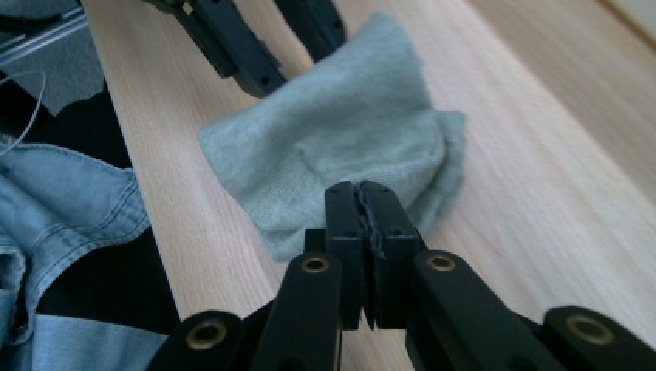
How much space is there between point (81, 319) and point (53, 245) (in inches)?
2.69

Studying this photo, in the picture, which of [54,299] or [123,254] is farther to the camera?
[123,254]

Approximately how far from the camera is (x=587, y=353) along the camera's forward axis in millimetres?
47

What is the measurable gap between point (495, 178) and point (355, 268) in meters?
0.090

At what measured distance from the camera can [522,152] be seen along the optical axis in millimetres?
134

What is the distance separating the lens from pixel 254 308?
5.18 inches

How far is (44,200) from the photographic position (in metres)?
0.271

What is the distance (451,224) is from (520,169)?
0.119 feet

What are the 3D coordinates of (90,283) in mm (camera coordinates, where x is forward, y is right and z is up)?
(216, -154, -64)

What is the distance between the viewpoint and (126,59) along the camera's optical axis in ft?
0.592

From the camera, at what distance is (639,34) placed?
0.140 metres

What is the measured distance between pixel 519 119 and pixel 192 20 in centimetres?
12.9

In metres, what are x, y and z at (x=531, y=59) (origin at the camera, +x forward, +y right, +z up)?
(0.145, 0.088, 0.055)

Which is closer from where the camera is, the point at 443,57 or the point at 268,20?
the point at 443,57

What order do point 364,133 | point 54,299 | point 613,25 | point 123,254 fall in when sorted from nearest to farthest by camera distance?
point 364,133 → point 613,25 → point 54,299 → point 123,254

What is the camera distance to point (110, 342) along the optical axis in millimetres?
189

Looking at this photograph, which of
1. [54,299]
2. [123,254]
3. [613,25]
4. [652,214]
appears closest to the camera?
[652,214]

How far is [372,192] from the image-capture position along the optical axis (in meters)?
0.085

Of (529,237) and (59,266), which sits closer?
(529,237)

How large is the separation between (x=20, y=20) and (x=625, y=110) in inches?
60.66

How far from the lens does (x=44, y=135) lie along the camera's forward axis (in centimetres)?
29.9

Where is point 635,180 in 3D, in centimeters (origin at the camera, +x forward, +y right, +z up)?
(12.5, 11.5, 0.2)

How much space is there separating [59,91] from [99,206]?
0.994m
